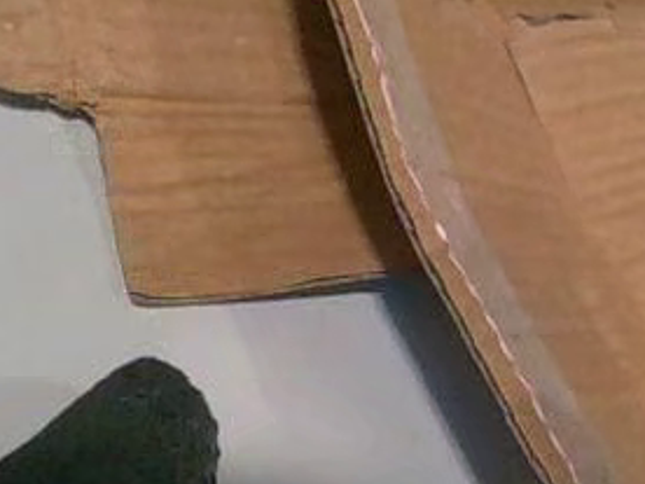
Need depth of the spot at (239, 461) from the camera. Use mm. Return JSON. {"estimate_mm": 115}
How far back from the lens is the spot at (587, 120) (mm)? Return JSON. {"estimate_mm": 167}
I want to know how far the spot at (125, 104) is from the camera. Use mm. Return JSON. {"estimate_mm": 135}
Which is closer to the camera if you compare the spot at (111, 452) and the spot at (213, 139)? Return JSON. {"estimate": "spot at (111, 452)"}
